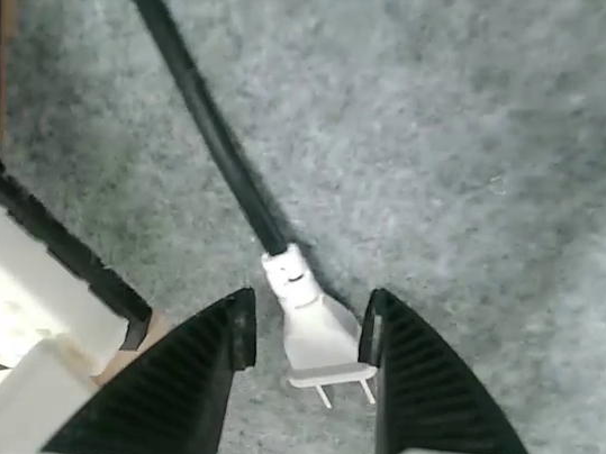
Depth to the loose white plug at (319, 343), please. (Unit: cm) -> 13.1 cm
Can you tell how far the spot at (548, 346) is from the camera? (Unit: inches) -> 5.0 in
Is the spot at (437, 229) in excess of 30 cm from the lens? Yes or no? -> no
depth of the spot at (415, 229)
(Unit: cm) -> 11.5 cm
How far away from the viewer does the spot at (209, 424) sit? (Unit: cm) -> 9.4 cm
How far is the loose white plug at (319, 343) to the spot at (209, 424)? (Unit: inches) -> 1.7 in
